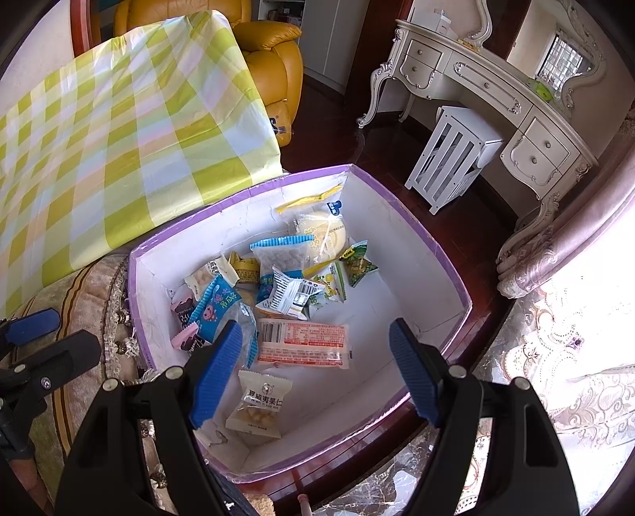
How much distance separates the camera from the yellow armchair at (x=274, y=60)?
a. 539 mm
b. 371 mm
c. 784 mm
c
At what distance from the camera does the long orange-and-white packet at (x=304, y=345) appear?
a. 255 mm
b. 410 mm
a
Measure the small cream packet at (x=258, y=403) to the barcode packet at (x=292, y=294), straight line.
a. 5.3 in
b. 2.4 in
a
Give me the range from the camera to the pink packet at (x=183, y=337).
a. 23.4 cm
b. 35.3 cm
a
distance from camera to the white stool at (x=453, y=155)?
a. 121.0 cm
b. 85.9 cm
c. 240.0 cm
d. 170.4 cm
b
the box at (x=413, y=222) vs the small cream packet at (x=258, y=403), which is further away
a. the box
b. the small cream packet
a
